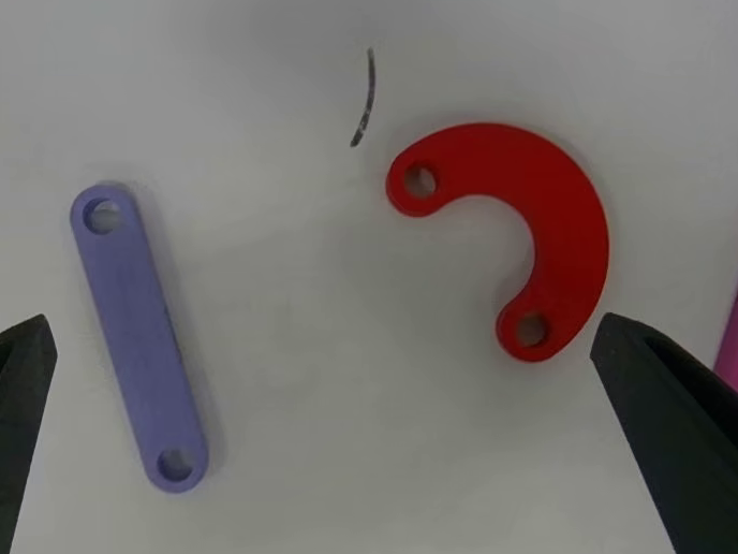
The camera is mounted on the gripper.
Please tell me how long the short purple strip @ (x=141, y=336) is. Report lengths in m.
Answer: 0.088 m
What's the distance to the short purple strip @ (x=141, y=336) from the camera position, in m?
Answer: 0.192 m
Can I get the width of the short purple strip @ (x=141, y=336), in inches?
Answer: 0.8 in
